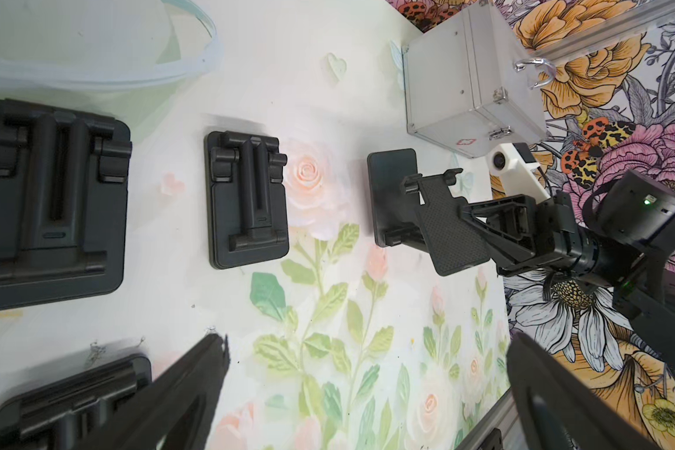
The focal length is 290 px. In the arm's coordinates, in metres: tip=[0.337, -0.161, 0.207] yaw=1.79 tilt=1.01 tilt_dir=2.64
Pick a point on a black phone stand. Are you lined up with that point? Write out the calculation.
Black phone stand: at (245, 161)
Spot straight below the gripper: (183, 295)
Offset right in the picture ≈ 0.031 m
Offset up in the picture ≈ 0.106 m
Picture right, in the arm's axes = (cos(yaw), sin(yaw)) = (cos(1.79), sin(1.79)) = (-0.217, 0.976)
Picture up, in the arm's axes = (-sin(yaw), cos(yaw)) = (-0.976, -0.217)
Move = offset right × picture right + offset up × picture up = 0.031 × (-0.217, 0.976) + 0.106 × (-0.976, -0.217) = (-0.110, 0.007) m
New position = tip + move = (0.337, -0.161) + (-0.110, 0.007) = (0.227, -0.154) m
Distance to move = √((-0.110)² + 0.007²) = 0.110 m
Lined up (within 0.02 m)? 0.110 ≥ 0.02, so no
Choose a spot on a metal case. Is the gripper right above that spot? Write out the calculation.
Metal case: at (473, 99)
Spot straight below the gripper: (183, 295)
Offset right in the picture ≈ 0.314 m
Offset up in the picture ≈ 0.237 m
Picture right, in the arm's axes = (cos(yaw), sin(yaw)) = (cos(1.79), sin(1.79)) = (-0.217, 0.976)
Picture up, in the arm's axes = (-sin(yaw), cos(yaw)) = (-0.976, -0.217)
Move = offset right × picture right + offset up × picture up = 0.314 × (-0.217, 0.976) + 0.237 × (-0.976, -0.217) = (-0.299, 0.255) m
New position = tip + move = (0.337, -0.161) + (-0.299, 0.255) = (0.038, 0.094) m
Distance to move = √((-0.299)² + 0.255²) = 0.393 m
Lined up (within 0.02 m)? 0.393 ≥ 0.02, so no
